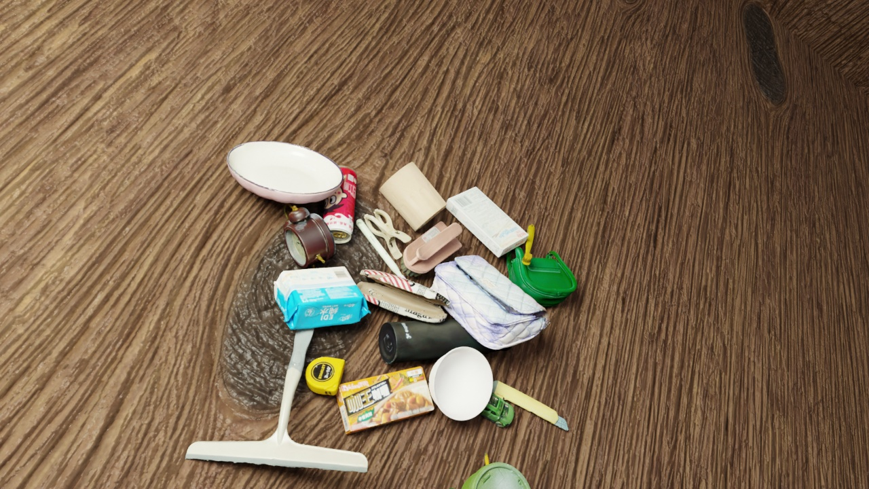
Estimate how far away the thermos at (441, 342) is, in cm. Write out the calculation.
Edge pixels: (382, 357), (493, 350)
Real size across the view ≈ 19.5 cm
Size in pixels = √((493 − 382)² + (357 − 350)²) = 111 px
Focal length ≈ 620 px
Distance = focal length × real size / size in pixels = 620 × 19.5 / 111 = 108.9 cm
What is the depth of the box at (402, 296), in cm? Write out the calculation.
Edge pixels: (358, 283), (447, 316)
Real size across the view ≈ 16.2 cm
Size in pixels = √((447 − 358)² + (316 − 283)²) = 95 px
Distance = focal length × real size / size in pixels = 620 × 16.2 / 95 = 105.7 cm
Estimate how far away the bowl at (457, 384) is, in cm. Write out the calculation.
Edge pixels: (460, 346), (460, 421)
Real size across the view ≈ 12.5 cm
Size in pixels = 421 − 346 = 75 px
Distance = focal length × real size / size in pixels = 620 × 12.5 / 75 = 103.3 cm
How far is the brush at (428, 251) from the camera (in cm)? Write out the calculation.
Edge pixels: (405, 267), (461, 226)
Real size across the view ≈ 12.5 cm
Size in pixels = √((461 − 405)² + (267 − 226)²) = 69 px
Distance = focal length × real size / size in pixels = 620 × 12.5 / 69 = 112.3 cm
